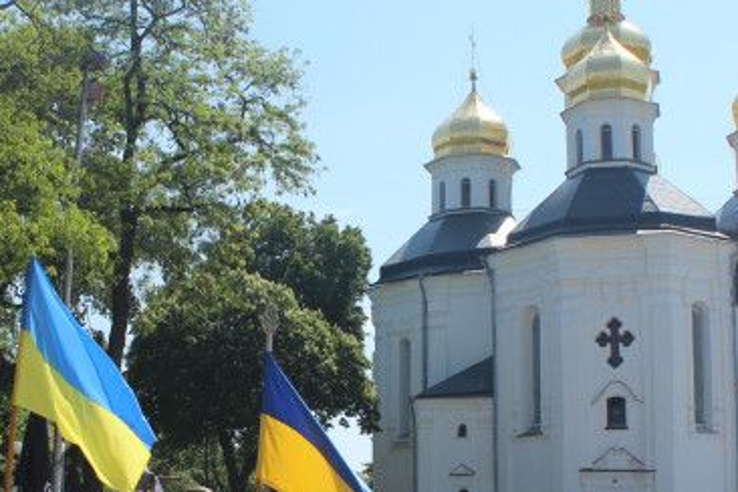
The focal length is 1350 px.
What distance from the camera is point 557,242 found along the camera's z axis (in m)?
51.6

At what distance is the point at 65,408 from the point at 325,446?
2653 millimetres

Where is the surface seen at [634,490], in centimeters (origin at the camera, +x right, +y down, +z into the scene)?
(963, 891, 4887)

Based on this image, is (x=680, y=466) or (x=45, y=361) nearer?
(x=45, y=361)

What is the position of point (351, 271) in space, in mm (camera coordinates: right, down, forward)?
(-792, 1173, 61886)

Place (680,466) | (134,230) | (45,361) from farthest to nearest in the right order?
1. (680,466)
2. (134,230)
3. (45,361)

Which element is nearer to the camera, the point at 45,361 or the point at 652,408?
the point at 45,361

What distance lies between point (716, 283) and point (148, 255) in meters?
26.5

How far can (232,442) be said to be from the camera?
5593 cm

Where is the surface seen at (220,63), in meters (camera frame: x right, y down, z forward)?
(-3.77, -4.61, 34.59)

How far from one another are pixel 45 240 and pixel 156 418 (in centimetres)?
2784

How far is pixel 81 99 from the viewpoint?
28262 mm

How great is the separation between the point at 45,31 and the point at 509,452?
28.9 meters

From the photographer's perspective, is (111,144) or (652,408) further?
(652,408)

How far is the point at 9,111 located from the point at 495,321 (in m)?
31.5

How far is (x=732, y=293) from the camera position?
53.4 metres

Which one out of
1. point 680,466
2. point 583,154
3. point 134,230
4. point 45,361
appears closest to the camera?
point 45,361

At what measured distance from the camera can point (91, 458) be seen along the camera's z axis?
955cm

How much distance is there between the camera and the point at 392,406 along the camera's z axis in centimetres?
6253

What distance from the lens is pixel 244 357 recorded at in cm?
5088

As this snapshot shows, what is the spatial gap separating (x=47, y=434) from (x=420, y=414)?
4419 centimetres

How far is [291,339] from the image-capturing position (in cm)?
5208

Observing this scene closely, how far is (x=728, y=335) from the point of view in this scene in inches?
2045
